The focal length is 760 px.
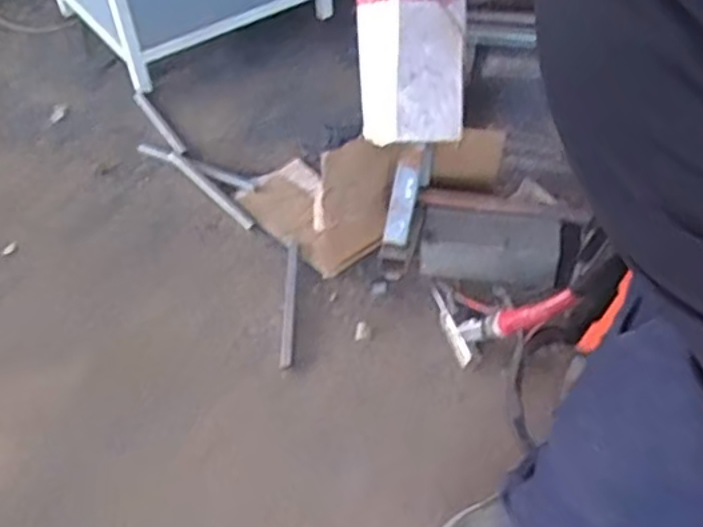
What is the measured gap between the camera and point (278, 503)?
5.006 feet

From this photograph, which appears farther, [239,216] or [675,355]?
[239,216]

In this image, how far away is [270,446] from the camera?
160.7 centimetres

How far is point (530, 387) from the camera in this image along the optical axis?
1.508 m

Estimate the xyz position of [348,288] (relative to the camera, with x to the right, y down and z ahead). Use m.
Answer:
(-0.007, 0.064, 1.924)

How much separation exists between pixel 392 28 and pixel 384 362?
0.763 metres

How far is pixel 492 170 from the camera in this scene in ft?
7.016

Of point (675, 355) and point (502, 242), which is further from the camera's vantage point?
point (502, 242)

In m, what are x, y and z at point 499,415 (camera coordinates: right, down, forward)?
(0.314, 0.323, 1.609)

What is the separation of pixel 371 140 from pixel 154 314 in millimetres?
671

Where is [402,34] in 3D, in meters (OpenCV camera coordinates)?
(0.111, -0.503, 1.657)

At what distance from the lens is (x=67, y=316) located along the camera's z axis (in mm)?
1784

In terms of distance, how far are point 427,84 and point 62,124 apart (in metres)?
1.293

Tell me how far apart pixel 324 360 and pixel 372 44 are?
735mm

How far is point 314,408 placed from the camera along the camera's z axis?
5.477 ft

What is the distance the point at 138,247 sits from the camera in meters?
2.015

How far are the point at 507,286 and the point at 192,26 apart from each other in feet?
5.337

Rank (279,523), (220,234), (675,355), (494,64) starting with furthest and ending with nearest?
(494,64) > (220,234) > (279,523) > (675,355)

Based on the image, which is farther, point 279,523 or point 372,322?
point 372,322

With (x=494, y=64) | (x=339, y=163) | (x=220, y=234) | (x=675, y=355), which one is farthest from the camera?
(x=494, y=64)

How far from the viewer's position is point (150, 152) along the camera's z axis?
7.522ft

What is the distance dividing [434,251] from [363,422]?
0.442 metres

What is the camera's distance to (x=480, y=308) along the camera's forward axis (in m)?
1.664
